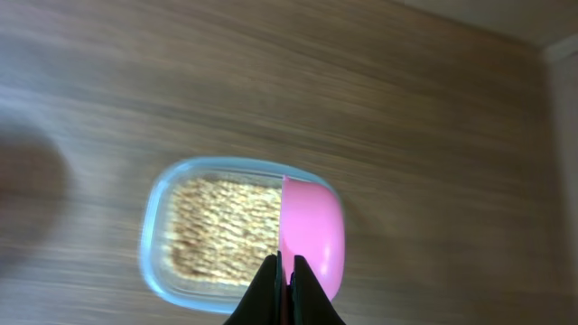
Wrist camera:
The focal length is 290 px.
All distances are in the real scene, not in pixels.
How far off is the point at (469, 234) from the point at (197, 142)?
approx 35.8 cm
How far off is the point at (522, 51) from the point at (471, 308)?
approx 42.0 cm
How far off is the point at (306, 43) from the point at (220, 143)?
approx 17.4 cm
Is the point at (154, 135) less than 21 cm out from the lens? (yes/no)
no
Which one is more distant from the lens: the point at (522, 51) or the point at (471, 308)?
The point at (522, 51) is further away.
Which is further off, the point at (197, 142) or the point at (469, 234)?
The point at (469, 234) is further away.
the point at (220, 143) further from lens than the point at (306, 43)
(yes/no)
no
